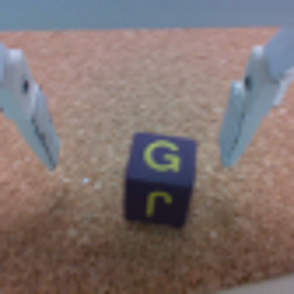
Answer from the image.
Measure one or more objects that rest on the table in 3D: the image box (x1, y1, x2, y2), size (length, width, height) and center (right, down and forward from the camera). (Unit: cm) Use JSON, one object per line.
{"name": "dark purple cube", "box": [126, 133, 196, 228], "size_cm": [3.4, 3.3, 3.7], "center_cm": [0.7, 1.9, 19.8]}

